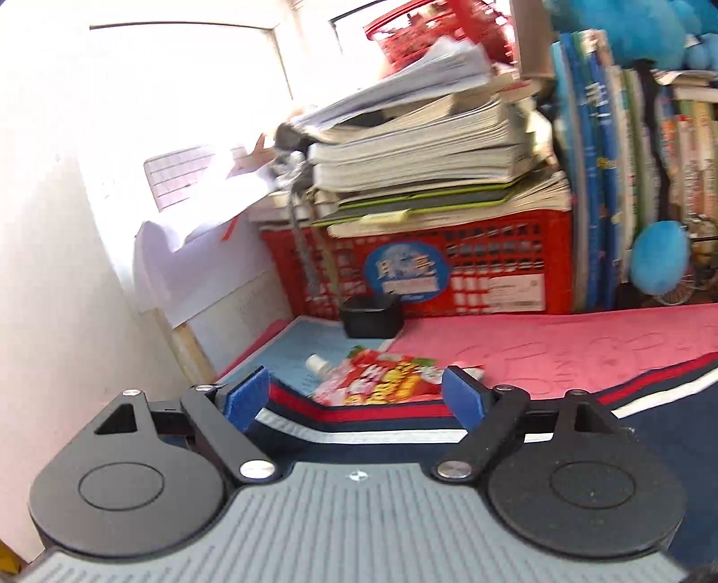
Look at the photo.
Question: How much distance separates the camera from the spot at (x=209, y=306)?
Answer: The camera is 37.1 centimetres from the spot at (x=209, y=306).

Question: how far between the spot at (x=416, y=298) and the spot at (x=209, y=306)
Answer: Around 24.4 centimetres.

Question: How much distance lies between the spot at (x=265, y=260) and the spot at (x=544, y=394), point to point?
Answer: I get 37.0 centimetres.

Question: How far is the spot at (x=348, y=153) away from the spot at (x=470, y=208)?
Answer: My estimate is 14.4 centimetres.

